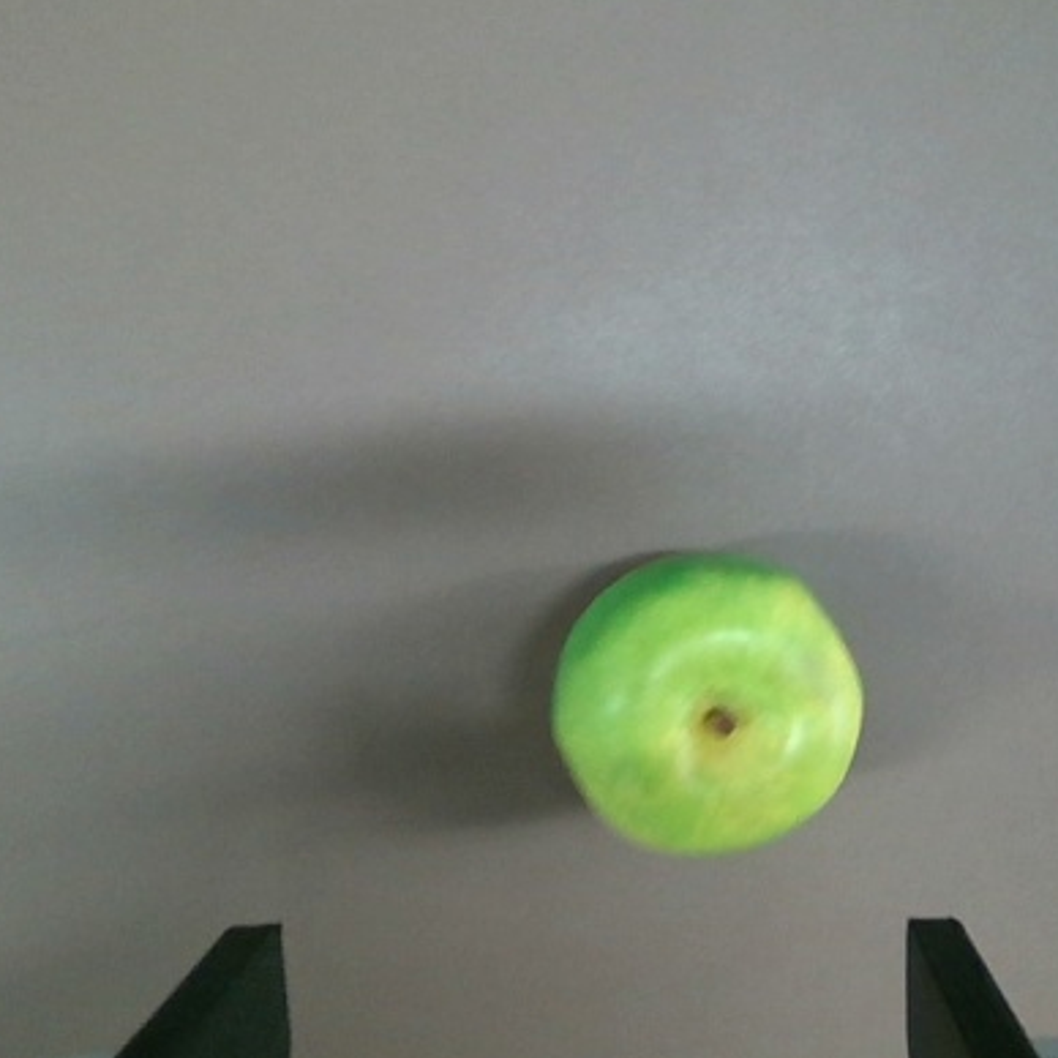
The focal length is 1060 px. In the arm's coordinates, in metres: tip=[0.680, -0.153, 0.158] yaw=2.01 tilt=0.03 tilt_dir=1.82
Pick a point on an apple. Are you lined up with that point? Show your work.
Apple: pixel (707, 702)
Going straight down, the gripper lands at: (608, 745)
Offset right in the picture ~ 0.025 m
Offset up in the picture ~ 0.010 m
Picture right, in the arm's axes = (cos(yaw), sin(yaw)) = (cos(2.01), sin(2.01)) = (-0.425, 0.905)
Picture up, in the arm's axes = (-sin(yaw), cos(yaw)) = (-0.905, -0.425)
Move = offset right * picture right + offset up * picture up = 0.025 * (-0.425, 0.905) + 0.010 * (-0.905, -0.425) = (-0.020, 0.018) m
New position = tip + move = (0.680, -0.153) + (-0.020, 0.018) = (0.660, -0.135) m
Distance to move = sqrt((-0.020)**2 + 0.018**2) = 0.027 m
Lined up (within 0.02 m)? 0.027 >= 0.02, so no
